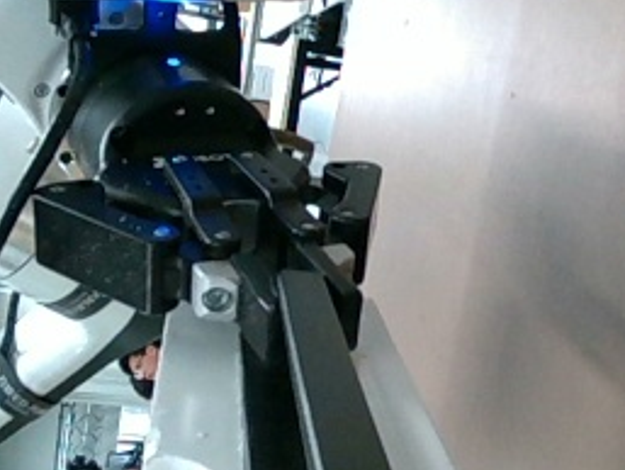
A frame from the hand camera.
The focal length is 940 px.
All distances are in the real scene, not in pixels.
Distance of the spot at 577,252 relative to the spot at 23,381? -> 11.7 in
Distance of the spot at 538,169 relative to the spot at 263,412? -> 14.9 in
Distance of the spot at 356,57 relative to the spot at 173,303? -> 40.3 in
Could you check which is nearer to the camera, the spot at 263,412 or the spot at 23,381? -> the spot at 263,412
